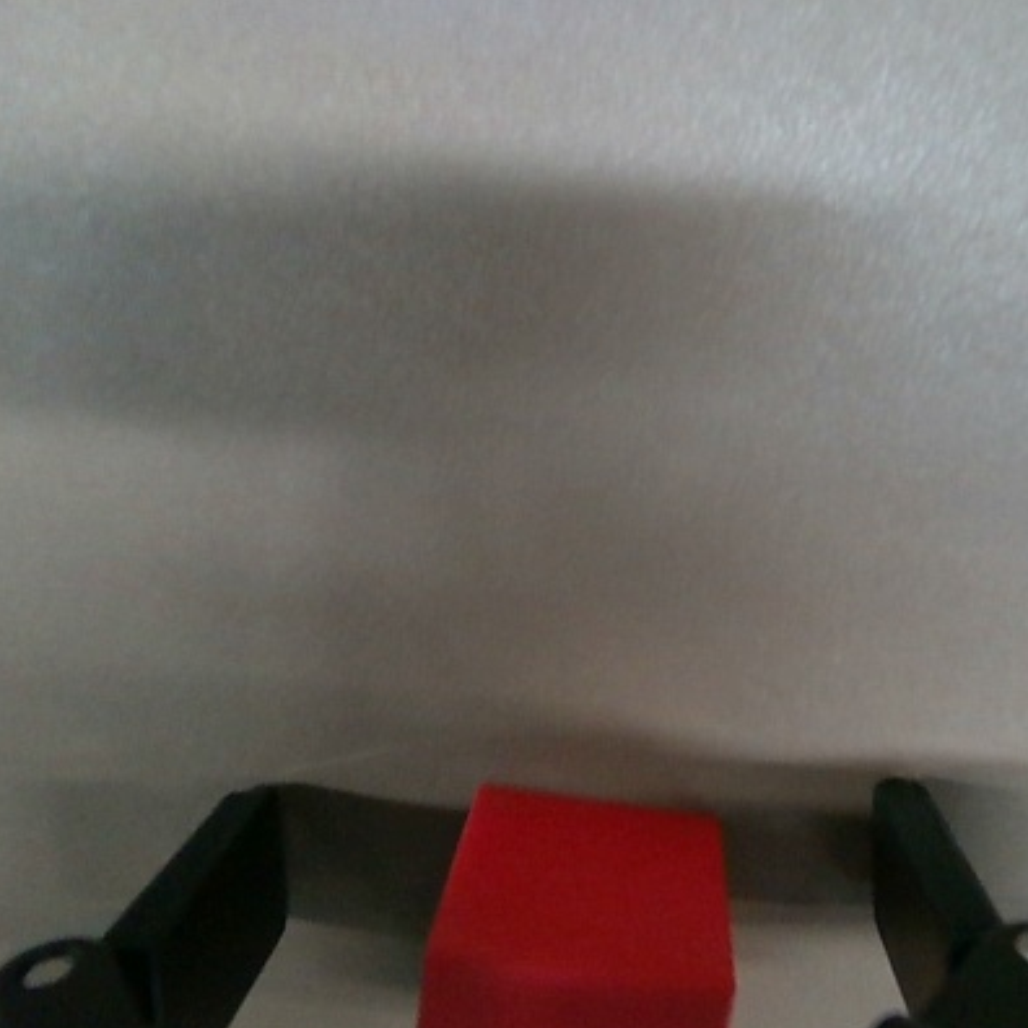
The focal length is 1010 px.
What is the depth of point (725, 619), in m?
0.129
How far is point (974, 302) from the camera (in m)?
0.120
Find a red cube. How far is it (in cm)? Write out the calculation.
Location: (582, 917)
Endpoints: (434, 922), (728, 922)
Size in pixels = 728 - 434 = 294 px
True size ≈ 3.5 cm
Distance from the camera = focal length * true size / size in pixels = 1010 * 3.5 / 294 = 12.0 cm
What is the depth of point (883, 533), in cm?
12.7
